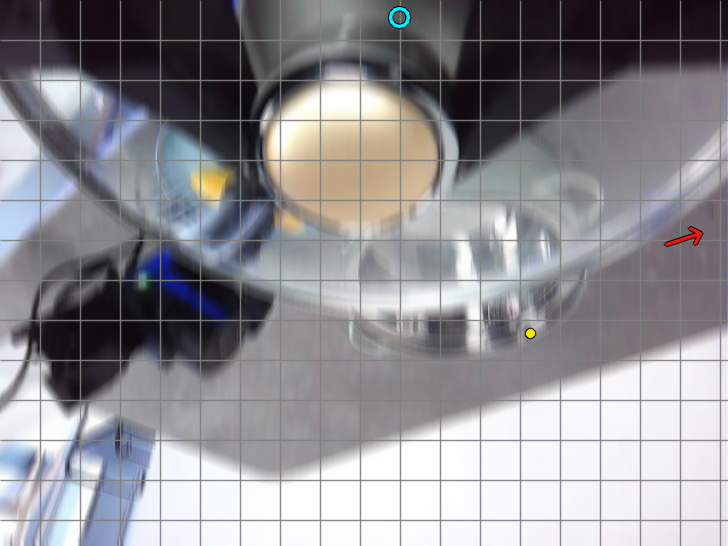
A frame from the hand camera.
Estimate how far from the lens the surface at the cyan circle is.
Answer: about 9.8cm
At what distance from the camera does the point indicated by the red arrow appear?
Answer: about 64.9cm
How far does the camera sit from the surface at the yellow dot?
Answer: about 56.8cm
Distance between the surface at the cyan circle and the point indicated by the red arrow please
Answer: about 69.4cm
